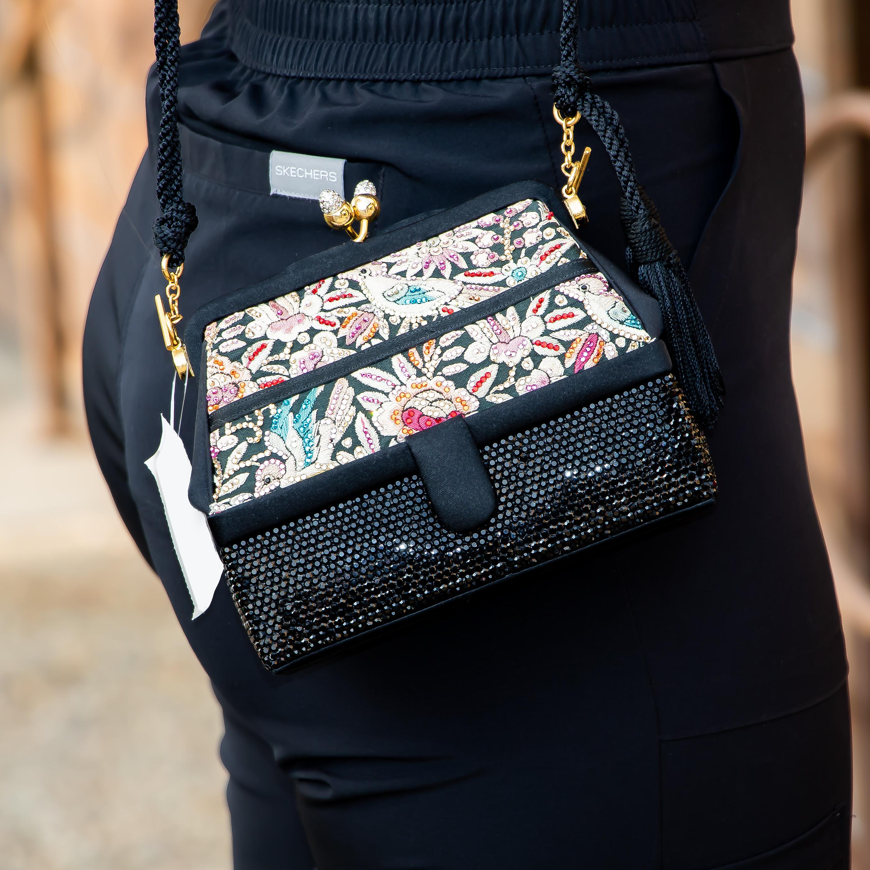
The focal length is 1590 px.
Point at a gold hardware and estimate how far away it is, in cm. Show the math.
Position in the image: (172, 318)
Opposite edges: (164, 254), (179, 377)
Span in the image = sqrt((179 - 164)^2 + (377 - 254)^2) = 124 px
True span: about 4.8 cm
Depth = focal length * true span / span in the image = 1590 * 4.8 / 124 = 61.5 cm
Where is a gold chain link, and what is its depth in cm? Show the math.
Position in the image: (571, 167)
Opposite edges: (555, 106), (578, 226)
Span in the image = sqrt((578 - 555)^2 + (226 - 106)^2) = 122 px
True span: about 4.6 cm
Depth = focal length * true span / span in the image = 1590 * 4.6 / 122 = 60.0 cm
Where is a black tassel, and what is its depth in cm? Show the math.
Position in the image: (674, 308)
Opposite edges: (638, 186), (716, 419)
Span in the image = sqrt((716 - 638)^2 + (419 - 186)^2) = 246 px
True span: about 9.2 cm
Depth = focal length * true span / span in the image = 1590 * 9.2 / 246 = 59.5 cm
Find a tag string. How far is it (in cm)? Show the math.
Position in the image: (173, 404)
Opposite edges: (178, 436), (186, 372)
Span in the image = sqrt((186 - 178)^2 + (436 - 372)^2) = 64 px
True span: about 2.6 cm
Depth = focal length * true span / span in the image = 1590 * 2.6 / 64 = 64.6 cm
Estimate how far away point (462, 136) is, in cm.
60.2
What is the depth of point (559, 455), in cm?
56.4
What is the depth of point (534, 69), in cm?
59.6
